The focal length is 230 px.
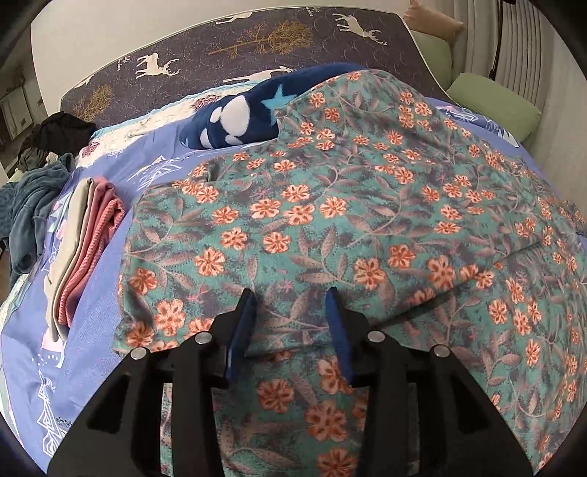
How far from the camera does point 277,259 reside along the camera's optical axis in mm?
126

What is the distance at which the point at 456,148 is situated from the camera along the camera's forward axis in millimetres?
191

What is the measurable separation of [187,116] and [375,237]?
0.63 m

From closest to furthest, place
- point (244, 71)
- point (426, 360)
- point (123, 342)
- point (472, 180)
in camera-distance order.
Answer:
point (426, 360) → point (123, 342) → point (472, 180) → point (244, 71)

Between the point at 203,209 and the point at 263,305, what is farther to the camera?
the point at 203,209

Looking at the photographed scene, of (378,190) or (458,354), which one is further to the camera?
(378,190)

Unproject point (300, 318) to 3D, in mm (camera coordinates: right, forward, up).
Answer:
(4, 104, -38)

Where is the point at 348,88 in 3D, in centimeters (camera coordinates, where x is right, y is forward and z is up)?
(6.3, 20.4, 16.6)

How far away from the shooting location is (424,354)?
0.07 meters

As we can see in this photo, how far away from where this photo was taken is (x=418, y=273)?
0.11 m

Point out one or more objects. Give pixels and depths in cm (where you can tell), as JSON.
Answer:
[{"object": "lavender printed bedsheet", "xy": [95, 323]}, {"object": "star", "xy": [279, 100], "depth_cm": 25.4}]

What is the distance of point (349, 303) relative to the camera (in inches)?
4.08

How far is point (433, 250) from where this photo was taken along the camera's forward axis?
0.12 meters

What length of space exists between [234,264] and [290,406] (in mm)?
83

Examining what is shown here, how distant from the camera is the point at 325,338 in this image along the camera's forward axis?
0.10m

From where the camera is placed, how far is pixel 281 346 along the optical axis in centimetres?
9.5

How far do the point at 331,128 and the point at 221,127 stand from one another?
0.608ft

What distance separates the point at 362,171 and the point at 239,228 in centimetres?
11.1
